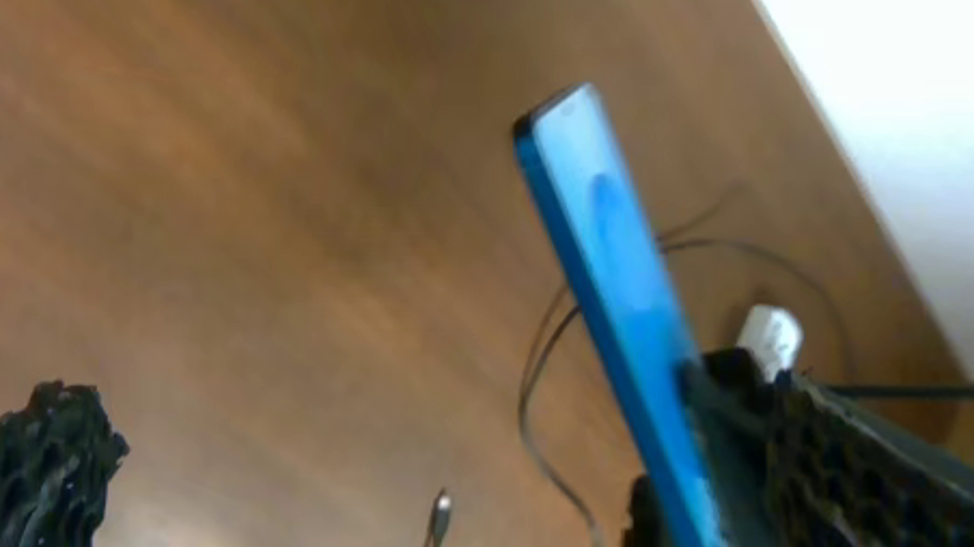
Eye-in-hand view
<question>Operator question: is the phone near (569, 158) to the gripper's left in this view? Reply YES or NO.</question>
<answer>NO</answer>
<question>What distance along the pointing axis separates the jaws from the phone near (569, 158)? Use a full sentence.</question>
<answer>Counting only the direction the gripper points, the phone near (569, 158) is ahead of the jaw tips by 12 cm.</answer>
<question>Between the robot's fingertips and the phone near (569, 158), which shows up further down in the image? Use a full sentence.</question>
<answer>In the image, the robot's fingertips appear further down.</answer>
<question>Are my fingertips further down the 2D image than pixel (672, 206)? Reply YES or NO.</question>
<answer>YES.</answer>
